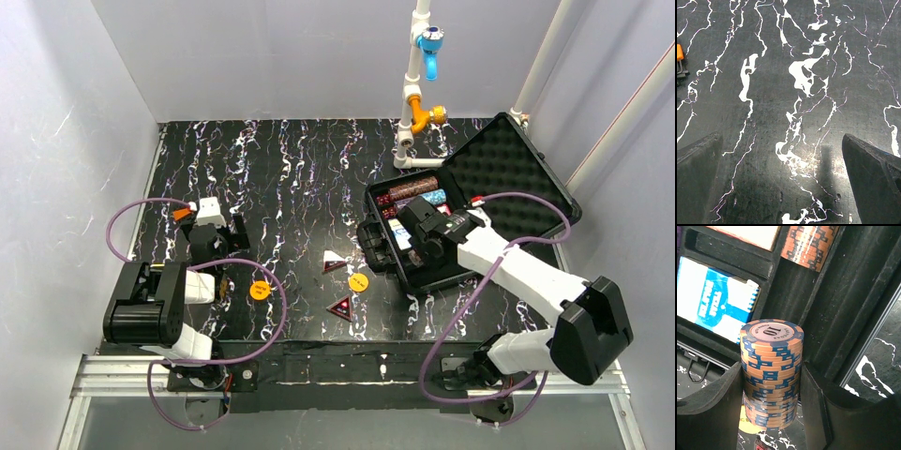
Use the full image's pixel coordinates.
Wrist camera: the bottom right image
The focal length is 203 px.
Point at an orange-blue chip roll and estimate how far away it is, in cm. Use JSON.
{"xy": [771, 359], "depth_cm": 11.6}
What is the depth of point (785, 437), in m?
0.29
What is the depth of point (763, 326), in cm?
13.3
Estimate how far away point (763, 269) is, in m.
0.22
